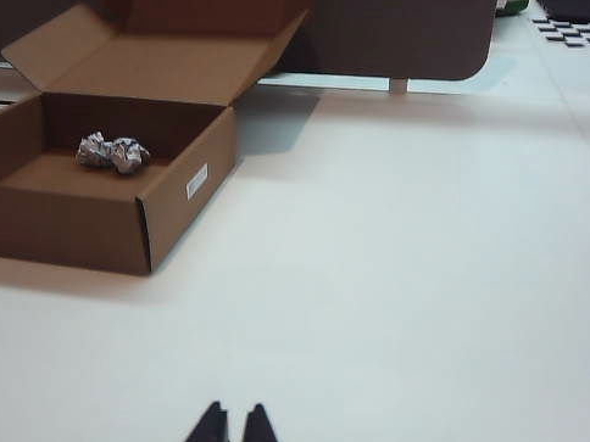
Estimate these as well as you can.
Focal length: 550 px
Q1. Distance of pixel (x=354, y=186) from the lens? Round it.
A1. I'd say 51 centimetres.

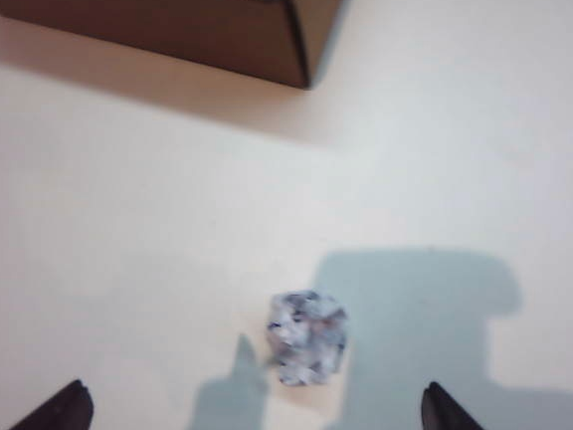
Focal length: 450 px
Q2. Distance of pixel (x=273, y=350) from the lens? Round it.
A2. I'd say 20 centimetres.

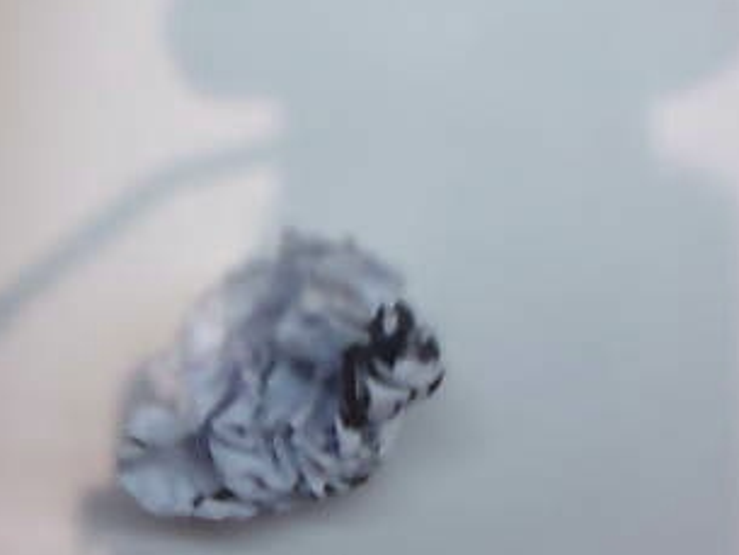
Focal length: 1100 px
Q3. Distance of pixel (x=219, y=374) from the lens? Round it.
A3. I'd say 15 centimetres.

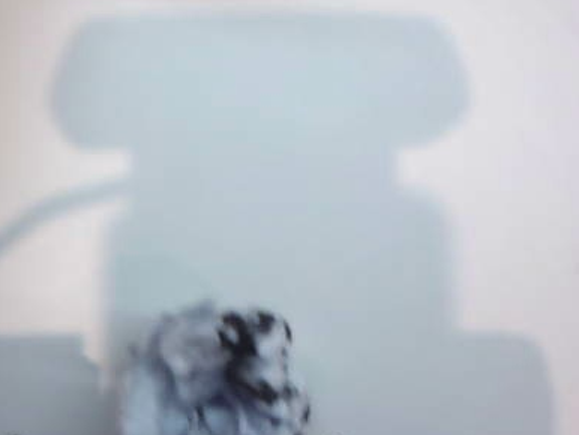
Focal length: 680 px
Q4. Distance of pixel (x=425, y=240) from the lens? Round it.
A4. I'd say 14 centimetres.

